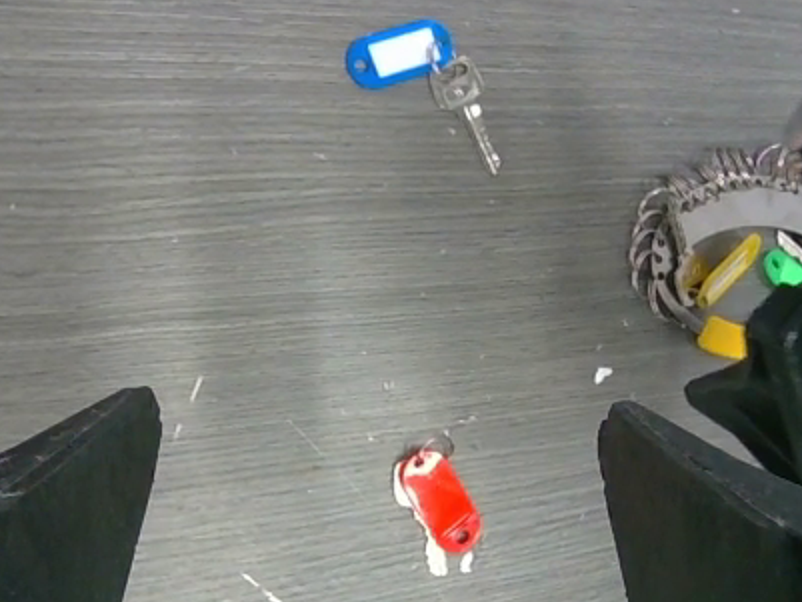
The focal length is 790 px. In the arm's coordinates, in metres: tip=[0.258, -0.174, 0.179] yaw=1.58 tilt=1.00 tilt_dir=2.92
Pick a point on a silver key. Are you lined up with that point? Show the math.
Silver key: at (457, 85)
Where the gripper would land if lowered straight down: (234, 397)
Error right in the image ~ 0.092 m
Error up in the image ~ 0.136 m
Image right, in the arm's axes = (cos(yaw), sin(yaw)) = (cos(1.58), sin(1.58)) = (-0.009, 1.000)
Image up, in the arm's axes = (-sin(yaw), cos(yaw)) = (-1.000, -0.009)
Move = error right * image right + error up * image up = 0.092 * (-0.009, 1.000) + 0.136 * (-1.000, -0.009) = (-0.137, 0.091) m
Target = tip + move = (0.258, -0.174) + (-0.137, 0.091) = (0.121, -0.083) m
Distance to move = sqrt((-0.137)**2 + 0.091**2) = 0.164 m
Lined up (within 0.02 m)? 0.164 >= 0.02, so no
